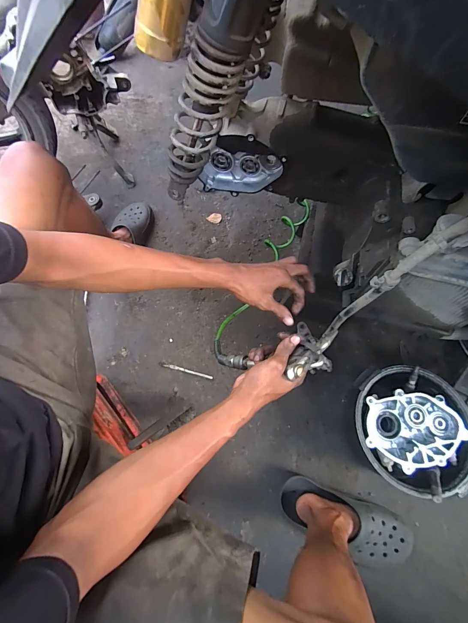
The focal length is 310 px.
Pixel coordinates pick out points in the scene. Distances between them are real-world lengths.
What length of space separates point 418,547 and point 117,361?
816mm

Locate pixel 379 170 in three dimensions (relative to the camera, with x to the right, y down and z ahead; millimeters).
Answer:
(260, -258, 537)

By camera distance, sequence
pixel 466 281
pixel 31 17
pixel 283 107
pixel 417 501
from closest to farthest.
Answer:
pixel 31 17 < pixel 466 281 < pixel 283 107 < pixel 417 501

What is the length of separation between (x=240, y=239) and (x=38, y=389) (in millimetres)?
692

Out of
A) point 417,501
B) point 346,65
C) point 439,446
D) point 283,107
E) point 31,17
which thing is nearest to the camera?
point 31,17

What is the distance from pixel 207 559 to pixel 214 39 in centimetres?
51.1

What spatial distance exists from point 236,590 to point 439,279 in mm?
419

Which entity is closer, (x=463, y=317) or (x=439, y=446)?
(x=463, y=317)

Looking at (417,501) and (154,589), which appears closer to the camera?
(154,589)

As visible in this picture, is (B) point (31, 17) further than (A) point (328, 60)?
No

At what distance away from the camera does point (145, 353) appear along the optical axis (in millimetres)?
845

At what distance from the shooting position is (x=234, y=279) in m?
0.44

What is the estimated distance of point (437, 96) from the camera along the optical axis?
0.24m

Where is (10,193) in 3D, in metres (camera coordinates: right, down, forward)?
(-0.324, -0.175, 0.424)

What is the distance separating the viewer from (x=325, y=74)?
46.0cm

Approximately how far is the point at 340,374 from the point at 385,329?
0.18m

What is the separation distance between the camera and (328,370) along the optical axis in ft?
2.50

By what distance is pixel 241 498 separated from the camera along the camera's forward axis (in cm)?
73.6

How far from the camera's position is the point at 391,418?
27.12 inches

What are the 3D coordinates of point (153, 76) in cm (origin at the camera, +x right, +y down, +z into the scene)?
(-35.2, -103.0, 124.4)

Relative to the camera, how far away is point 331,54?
433mm

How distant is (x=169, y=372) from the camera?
0.83 m

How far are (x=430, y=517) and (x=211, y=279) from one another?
74.7cm
